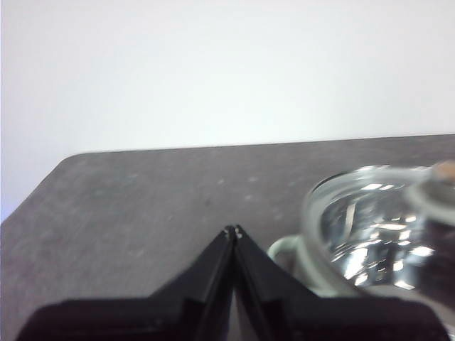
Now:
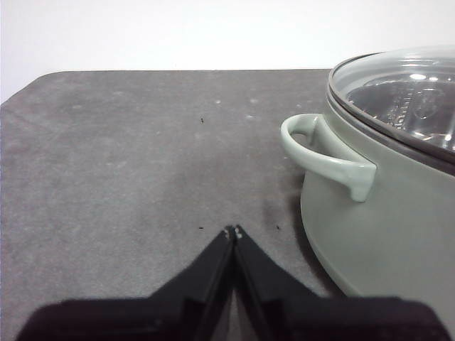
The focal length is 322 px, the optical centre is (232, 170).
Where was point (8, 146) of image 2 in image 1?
[42, 237]
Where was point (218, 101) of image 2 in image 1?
[221, 181]
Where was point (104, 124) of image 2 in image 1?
[123, 210]
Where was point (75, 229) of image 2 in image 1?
hidden
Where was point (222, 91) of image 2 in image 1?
[225, 169]
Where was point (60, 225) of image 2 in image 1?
hidden
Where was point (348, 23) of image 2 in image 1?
[333, 103]
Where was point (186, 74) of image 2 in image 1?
[193, 152]
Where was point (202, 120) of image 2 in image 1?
[207, 203]
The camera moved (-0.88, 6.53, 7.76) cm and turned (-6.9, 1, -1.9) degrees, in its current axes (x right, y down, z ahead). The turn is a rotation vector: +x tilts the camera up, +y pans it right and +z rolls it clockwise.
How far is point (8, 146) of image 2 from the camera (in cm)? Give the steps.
Match in image 1: (42, 237)
Lens distortion: small
Corrected for the turn = (42, 237) rotated by (6.9, -1, 1.9) degrees = (36, 191)
Disparity in y = 191 - 146 = 45 px
Pixels from centre = 191 - 170 = 21 px
Depth = (focal length * move down - pixels from centre * move ahead) / disparity = (322 * 6.53 - 21 * 7.76) / 45 = (2102.66 - 162.96) / 45 = 1939.7 / 45 = 43.1 cm
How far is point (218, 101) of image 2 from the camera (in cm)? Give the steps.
Match in image 1: (221, 181)
Lens distortion: small
Corrected for the turn = (221, 181) rotated by (6.9, -1, 1.9) degrees = (216, 142)
Disparity in y = 142 - 101 = 41 px
Pixels from centre = 142 - 170 = -28 px
Depth = (focal length * move down - pixels from centre * move ahead) / disparity = (322 * 6.53 - (-28) * 7.76) / 41 = (2102.66 - (-217.28)) / 41 = 2319.94 / 41 = 56.6 cm
